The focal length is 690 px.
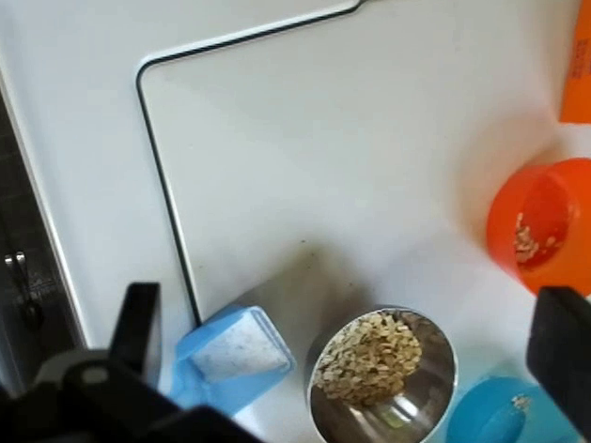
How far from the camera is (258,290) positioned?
53.0cm

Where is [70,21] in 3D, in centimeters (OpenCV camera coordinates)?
(-14.5, -13.0, 43.3)

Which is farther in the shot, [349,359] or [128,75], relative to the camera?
[349,359]

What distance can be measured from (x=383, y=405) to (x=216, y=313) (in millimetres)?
150

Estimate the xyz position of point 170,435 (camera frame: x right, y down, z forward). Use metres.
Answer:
(-0.017, 0.029, 0.091)

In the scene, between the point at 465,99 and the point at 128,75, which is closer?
the point at 128,75

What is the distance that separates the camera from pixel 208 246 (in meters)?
0.51

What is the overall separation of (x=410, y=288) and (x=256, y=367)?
0.15 meters

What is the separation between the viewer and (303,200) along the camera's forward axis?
0.53 m

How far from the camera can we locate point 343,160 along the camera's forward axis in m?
0.54

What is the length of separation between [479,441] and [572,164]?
24.1 cm

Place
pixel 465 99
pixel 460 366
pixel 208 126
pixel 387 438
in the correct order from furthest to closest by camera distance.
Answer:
pixel 460 366 → pixel 465 99 → pixel 387 438 → pixel 208 126

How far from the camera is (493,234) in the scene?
59.3cm

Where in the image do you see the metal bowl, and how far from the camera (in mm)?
(435, 375), 544 mm

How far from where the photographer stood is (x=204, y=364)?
1.652ft

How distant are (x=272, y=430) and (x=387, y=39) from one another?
1.049 feet

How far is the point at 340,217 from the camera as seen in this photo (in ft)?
1.79

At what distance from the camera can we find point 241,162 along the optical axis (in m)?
0.51
